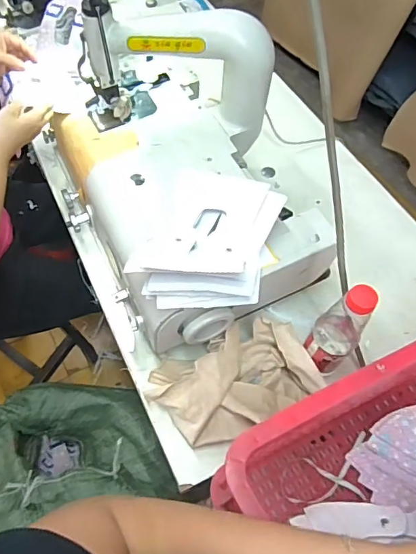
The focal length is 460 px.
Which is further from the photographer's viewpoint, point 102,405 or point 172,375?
point 102,405

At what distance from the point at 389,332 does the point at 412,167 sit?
1152mm

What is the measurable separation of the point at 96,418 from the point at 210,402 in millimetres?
468

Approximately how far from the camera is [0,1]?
114.0cm

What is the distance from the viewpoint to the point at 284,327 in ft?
2.095

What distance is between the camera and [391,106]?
169.5cm

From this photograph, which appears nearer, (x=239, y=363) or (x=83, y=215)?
(x=239, y=363)

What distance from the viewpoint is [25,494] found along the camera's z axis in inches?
33.33

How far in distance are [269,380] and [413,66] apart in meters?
1.357

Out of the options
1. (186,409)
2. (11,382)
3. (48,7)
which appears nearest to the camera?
(186,409)

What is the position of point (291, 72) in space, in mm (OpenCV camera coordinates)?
(369, -925, 2102)

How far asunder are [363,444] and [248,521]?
32.7 cm

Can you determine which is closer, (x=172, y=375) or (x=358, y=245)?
(x=172, y=375)

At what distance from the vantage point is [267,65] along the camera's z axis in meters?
0.645

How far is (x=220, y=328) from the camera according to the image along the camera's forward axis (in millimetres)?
640

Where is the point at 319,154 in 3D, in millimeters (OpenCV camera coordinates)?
(201, -226, 863)

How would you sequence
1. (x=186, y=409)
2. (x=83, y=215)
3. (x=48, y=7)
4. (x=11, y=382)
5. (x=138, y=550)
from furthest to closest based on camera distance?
(x=11, y=382), (x=48, y=7), (x=83, y=215), (x=186, y=409), (x=138, y=550)

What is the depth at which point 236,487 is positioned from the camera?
1.400ft

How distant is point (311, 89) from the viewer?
2120 millimetres

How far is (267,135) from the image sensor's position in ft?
2.845

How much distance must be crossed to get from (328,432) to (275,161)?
1.567 ft

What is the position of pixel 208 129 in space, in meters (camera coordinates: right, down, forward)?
(-0.001, -0.230, 0.715)

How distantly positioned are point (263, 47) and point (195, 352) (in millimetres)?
441
